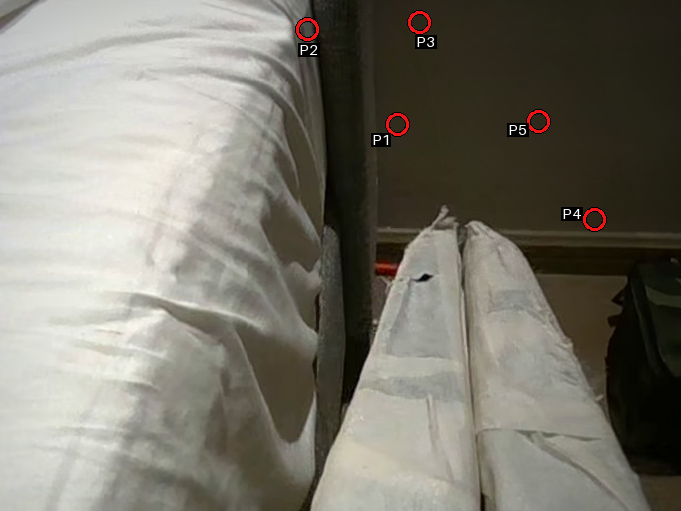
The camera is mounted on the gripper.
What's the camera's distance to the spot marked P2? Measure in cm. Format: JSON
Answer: {"result_cm": 57.5}
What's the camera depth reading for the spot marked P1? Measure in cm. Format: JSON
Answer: {"result_cm": 95.2}
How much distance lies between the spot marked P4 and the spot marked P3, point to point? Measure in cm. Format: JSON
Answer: {"result_cm": 39.7}
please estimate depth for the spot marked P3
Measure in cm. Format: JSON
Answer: {"result_cm": 85.8}
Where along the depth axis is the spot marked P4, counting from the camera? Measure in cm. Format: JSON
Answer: {"result_cm": 102.1}
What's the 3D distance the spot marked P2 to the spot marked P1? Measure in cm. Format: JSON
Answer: {"result_cm": 39.1}
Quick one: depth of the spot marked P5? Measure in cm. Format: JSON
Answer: {"result_cm": 92.9}
